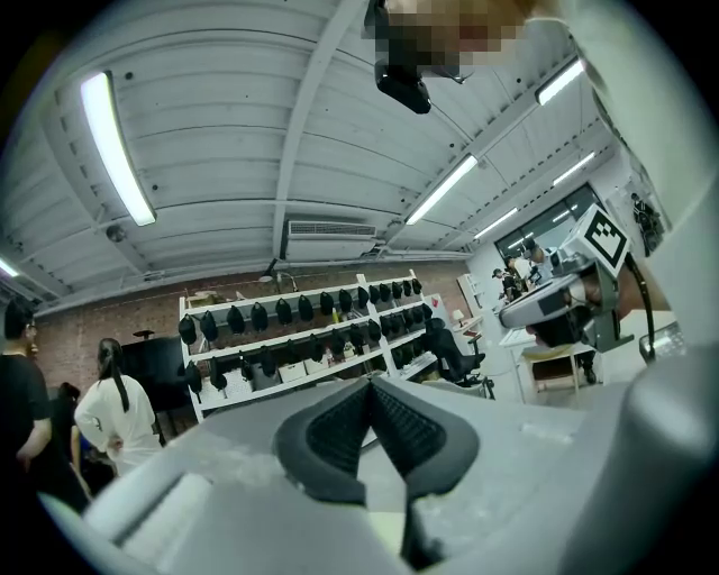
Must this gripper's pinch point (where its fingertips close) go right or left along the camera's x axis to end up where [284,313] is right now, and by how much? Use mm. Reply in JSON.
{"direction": "left", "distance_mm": 737}

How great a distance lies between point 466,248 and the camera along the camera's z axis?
447.8 cm

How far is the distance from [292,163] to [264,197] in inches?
23.02

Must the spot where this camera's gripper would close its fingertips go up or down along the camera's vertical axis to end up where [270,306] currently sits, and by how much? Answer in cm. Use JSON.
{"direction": "down", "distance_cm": 9.7}

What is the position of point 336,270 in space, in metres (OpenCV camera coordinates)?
(-0.427, -0.346, 2.679)

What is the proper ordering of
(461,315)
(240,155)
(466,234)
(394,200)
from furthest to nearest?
(466,234) → (461,315) → (394,200) → (240,155)

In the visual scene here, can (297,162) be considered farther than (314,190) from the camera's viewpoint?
No

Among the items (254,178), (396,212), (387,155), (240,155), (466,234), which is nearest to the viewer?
(240,155)

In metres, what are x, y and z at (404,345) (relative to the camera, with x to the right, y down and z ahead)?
(0.523, 0.674, 2.040)

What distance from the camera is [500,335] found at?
3.079 meters

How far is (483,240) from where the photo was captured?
4.111 m

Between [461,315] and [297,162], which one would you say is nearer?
[297,162]

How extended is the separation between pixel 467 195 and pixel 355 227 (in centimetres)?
203.4

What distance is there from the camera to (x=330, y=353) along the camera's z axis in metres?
1.737

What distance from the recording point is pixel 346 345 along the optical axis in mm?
1800

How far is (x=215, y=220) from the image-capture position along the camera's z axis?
147.4 centimetres

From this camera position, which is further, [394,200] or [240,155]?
[394,200]

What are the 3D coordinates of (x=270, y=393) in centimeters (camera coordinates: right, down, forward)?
(-80.1, 88.1, 122.8)

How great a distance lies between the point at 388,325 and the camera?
1956mm

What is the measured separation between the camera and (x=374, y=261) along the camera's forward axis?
294.6cm

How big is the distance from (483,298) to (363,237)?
3.739 m

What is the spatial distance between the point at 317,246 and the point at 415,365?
200.9 cm

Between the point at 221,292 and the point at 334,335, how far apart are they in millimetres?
1605

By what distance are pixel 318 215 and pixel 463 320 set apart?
11.075ft

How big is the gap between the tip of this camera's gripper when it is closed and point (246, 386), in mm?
1636

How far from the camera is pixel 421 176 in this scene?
1.857m

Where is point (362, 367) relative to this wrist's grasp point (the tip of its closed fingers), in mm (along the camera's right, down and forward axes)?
(-20, 1012, 2141)
